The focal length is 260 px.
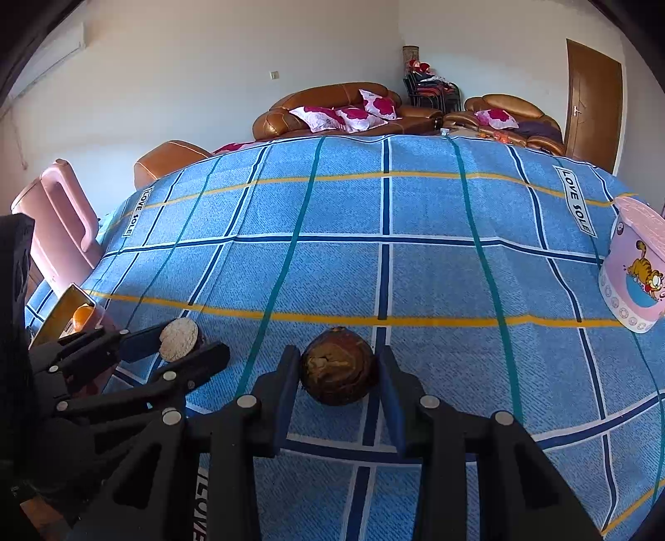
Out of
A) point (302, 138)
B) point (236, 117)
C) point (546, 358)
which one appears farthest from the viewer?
point (236, 117)

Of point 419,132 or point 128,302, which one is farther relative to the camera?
point 419,132

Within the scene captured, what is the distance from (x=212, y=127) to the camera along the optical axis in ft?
5.868

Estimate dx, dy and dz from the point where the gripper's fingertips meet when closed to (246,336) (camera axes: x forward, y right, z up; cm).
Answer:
(3.4, -6.1, 0.3)

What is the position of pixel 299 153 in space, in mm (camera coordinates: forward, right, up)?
(270, -42, 157)

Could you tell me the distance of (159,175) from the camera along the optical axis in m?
0.840

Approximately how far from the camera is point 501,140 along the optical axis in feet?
4.103

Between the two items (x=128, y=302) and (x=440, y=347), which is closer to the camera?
(x=440, y=347)

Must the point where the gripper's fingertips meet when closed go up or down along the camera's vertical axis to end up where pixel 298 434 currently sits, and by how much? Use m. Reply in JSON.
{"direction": "down", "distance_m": 0.040}

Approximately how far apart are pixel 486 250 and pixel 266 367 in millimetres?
185

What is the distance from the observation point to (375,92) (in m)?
2.395

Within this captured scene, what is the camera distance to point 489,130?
1998mm

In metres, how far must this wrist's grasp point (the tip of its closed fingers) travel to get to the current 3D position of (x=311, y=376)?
0.025

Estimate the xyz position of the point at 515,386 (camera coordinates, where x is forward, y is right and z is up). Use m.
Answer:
(0.107, 0.099, -0.055)

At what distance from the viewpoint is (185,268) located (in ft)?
0.736

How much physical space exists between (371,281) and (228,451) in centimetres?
14.3

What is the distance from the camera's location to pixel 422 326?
147mm

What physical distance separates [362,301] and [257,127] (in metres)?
2.471

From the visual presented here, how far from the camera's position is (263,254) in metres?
0.213

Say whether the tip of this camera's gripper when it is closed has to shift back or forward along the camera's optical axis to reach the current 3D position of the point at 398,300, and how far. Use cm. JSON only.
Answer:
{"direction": "forward", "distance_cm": 3.4}

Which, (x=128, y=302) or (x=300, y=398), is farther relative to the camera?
(x=128, y=302)

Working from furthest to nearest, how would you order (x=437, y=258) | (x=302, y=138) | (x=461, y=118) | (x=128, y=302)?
(x=461, y=118) > (x=302, y=138) > (x=128, y=302) > (x=437, y=258)

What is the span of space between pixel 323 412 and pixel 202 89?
2551 mm

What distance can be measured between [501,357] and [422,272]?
82 mm

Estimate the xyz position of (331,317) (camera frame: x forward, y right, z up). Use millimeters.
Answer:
(163, -2, -20)

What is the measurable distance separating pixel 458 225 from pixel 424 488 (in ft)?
0.670

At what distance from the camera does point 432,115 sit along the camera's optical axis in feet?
7.886
